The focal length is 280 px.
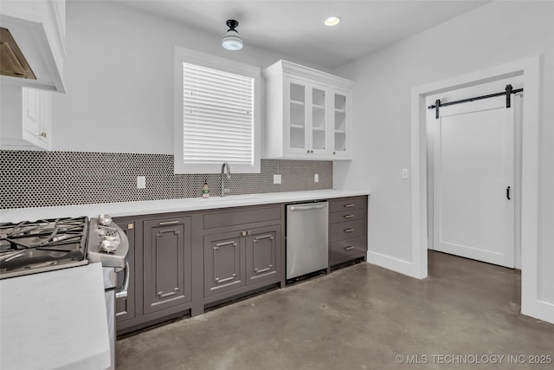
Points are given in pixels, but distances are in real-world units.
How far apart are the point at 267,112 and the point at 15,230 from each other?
2643 mm

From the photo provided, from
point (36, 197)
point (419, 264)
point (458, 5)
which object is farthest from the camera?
point (419, 264)

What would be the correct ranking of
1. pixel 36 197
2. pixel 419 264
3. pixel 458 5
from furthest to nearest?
pixel 419 264, pixel 458 5, pixel 36 197

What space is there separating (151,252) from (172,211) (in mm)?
332

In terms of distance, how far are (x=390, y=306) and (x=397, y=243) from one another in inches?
41.6

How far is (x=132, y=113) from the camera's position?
2549mm

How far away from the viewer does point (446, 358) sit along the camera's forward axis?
1772 mm

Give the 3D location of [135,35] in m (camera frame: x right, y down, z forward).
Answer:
(-1.29, -1.36, 2.55)

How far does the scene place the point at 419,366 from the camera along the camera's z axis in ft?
5.57

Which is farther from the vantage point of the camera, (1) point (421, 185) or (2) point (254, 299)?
(1) point (421, 185)

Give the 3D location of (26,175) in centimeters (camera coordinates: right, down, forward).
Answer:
(-188, -7, 211)

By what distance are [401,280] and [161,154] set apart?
2825 millimetres

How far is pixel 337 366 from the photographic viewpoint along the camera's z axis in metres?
1.71

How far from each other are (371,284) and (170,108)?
273 centimetres

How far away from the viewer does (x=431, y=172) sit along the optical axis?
164 inches

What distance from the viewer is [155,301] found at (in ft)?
6.98

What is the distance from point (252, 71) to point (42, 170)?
7.29 ft

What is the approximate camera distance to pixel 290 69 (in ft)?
10.5

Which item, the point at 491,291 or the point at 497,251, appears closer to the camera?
the point at 491,291

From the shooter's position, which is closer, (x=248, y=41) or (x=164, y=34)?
(x=164, y=34)

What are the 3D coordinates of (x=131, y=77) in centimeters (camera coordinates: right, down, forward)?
(-132, -97, 254)

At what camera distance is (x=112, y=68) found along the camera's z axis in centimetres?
245

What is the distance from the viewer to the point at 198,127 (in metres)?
2.91
